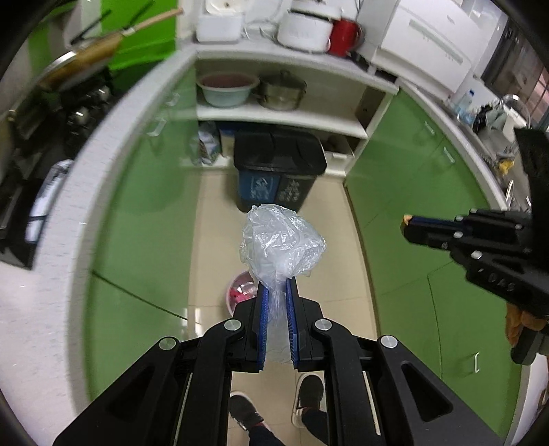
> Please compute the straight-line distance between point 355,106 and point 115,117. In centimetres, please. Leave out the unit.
133.9
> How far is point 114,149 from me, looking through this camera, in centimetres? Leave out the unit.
24.0
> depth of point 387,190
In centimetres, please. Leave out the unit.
91.3
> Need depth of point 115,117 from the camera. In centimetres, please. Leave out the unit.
27.8
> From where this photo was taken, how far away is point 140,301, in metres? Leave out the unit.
0.356
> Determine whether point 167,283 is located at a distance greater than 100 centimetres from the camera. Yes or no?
no
